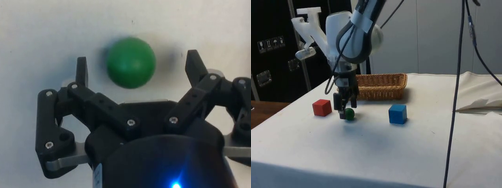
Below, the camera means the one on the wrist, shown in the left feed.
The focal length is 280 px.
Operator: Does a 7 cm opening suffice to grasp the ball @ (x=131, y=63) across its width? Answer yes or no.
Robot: Yes.
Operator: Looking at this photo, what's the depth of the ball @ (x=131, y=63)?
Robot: About 224 mm.
